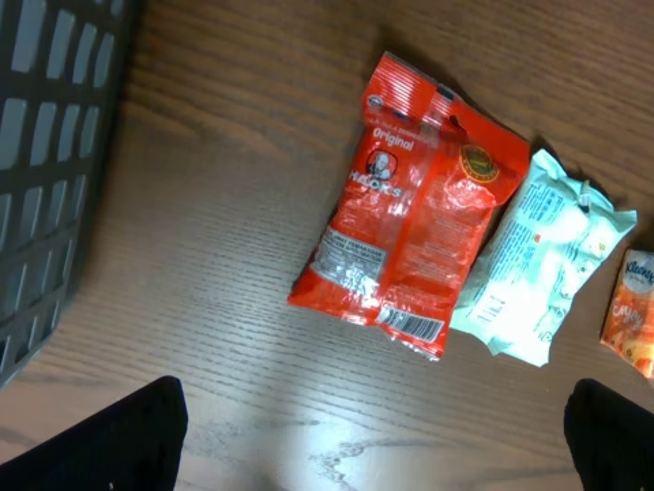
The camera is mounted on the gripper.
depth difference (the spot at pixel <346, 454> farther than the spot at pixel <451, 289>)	0.065 m.
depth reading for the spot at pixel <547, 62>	0.271 m.
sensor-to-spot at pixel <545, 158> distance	0.271 m.
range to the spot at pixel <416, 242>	0.267 m.
